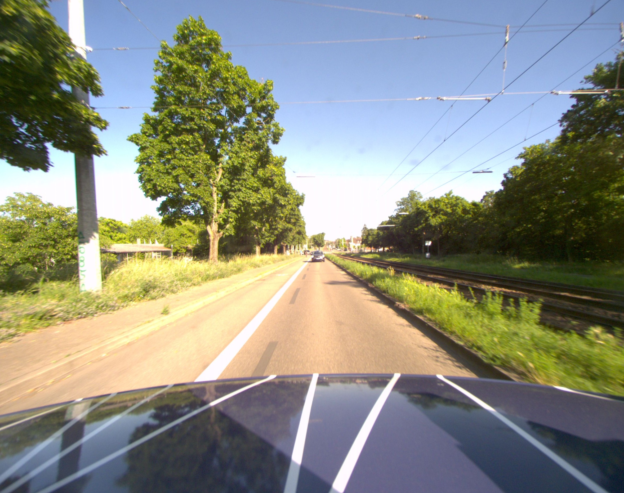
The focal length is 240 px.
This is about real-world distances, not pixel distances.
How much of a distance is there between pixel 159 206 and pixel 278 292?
45.9 feet

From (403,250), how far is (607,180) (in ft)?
182

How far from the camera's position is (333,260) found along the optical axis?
102 ft

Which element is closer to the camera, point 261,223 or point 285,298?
point 285,298

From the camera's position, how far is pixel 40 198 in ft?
88.9

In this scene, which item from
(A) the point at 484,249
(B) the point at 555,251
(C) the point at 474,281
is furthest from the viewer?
(A) the point at 484,249

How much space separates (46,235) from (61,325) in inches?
1067

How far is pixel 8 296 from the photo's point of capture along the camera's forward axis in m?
7.55

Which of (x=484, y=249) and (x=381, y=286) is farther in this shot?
(x=484, y=249)

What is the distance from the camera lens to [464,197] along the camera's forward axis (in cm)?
4164

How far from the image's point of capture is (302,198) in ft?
120

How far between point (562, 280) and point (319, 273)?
1241 centimetres

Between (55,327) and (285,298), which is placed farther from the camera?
(285,298)

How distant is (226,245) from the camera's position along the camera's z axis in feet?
131

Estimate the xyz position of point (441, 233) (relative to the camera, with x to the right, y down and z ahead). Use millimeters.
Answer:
(26884, -2562, 49496)

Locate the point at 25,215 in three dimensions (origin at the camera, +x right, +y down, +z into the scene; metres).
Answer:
(-26.81, -2.88, 23.11)

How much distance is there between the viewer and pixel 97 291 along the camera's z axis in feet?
23.9

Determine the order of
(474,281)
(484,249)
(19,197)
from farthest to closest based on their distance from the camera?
(484,249)
(19,197)
(474,281)

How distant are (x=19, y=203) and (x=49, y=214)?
19.7 ft

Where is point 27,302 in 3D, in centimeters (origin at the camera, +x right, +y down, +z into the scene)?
(-732, 144, 631)

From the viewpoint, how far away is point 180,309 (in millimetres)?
6929

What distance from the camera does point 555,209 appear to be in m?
20.1

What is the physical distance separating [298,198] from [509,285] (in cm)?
3052
